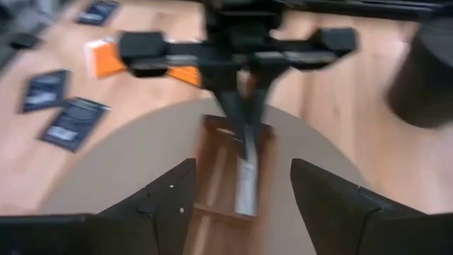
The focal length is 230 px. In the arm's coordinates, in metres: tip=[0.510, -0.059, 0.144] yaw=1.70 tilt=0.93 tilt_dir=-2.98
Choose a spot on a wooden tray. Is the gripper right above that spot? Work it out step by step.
Wooden tray: at (225, 232)
Where the gripper would land: (242, 207)
Offset right in the picture ≈ -0.015 m
Offset up in the picture ≈ -0.008 m
Picture right, in the arm's axes = (cos(yaw), sin(yaw)) = (cos(1.70), sin(1.70)) = (-0.129, 0.992)
Picture up, in the arm's axes = (-sin(yaw), cos(yaw)) = (-0.992, -0.129)
Move = offset right · picture right + offset up · picture up = -0.015 · (-0.129, 0.992) + (-0.008) · (-0.992, -0.129) = (0.010, -0.014) m
Goal = tip + move = (0.510, -0.059) + (0.010, -0.014) = (0.520, -0.073) m
Length of the move = √(0.010² + (-0.014)²) = 0.017 m
Lined up (within 0.02 m)? 0.017 < 0.02, so yes
